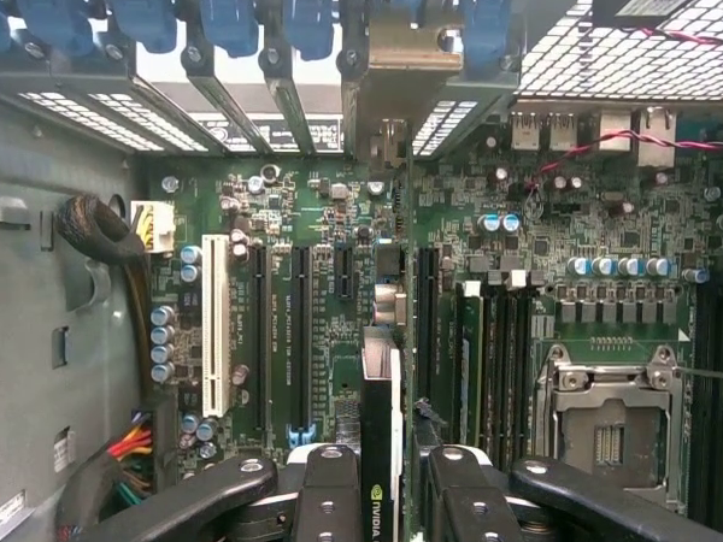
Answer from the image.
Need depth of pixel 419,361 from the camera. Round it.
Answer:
Estimated at 23 cm.
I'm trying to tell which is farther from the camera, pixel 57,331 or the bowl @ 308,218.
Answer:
This photo doesn't show any bowl.
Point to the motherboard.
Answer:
328,228
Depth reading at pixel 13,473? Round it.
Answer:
15 cm or so.
